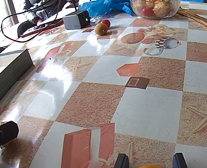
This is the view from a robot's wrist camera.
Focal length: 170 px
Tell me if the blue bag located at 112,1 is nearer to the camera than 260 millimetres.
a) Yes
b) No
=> b
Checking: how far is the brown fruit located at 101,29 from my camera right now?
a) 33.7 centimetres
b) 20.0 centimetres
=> a
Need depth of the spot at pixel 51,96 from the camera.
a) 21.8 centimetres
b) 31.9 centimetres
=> a
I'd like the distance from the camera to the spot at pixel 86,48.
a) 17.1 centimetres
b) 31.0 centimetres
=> b
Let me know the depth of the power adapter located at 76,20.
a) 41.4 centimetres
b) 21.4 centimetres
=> a
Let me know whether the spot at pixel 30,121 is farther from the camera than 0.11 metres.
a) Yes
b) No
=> a
